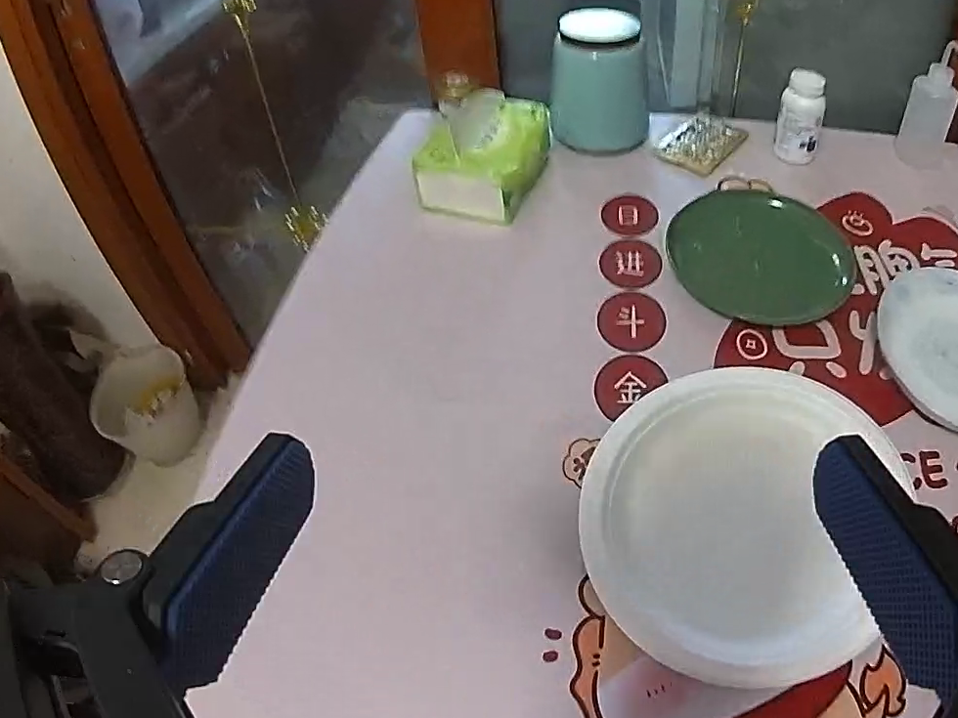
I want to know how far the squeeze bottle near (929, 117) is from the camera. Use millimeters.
598mm

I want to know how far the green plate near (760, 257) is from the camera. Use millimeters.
525mm

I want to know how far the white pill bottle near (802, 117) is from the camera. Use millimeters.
600mm

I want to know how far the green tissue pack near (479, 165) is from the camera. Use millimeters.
552mm

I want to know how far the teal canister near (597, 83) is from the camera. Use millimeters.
599mm

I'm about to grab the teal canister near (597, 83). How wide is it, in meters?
0.102m

